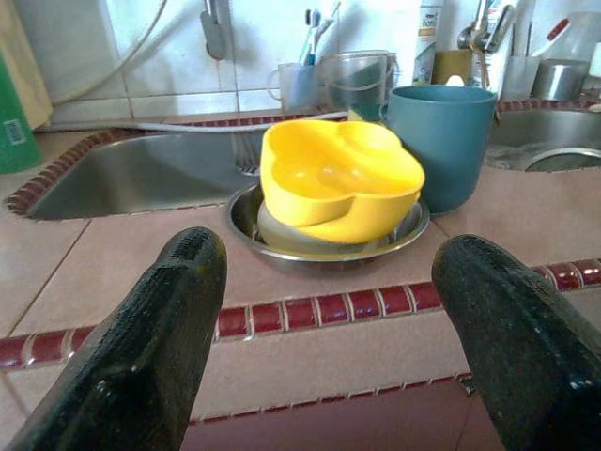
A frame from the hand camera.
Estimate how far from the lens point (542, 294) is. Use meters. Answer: Its depth is about 0.070 meters.
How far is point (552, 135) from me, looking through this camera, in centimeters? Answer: Maybe 73.7 centimeters.
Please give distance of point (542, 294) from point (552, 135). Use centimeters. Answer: I get 82.7 centimeters.
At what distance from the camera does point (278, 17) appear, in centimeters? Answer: Around 64.8 centimeters.
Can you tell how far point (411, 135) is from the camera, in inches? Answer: Looks like 11.3 inches.
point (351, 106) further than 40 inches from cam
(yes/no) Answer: No.
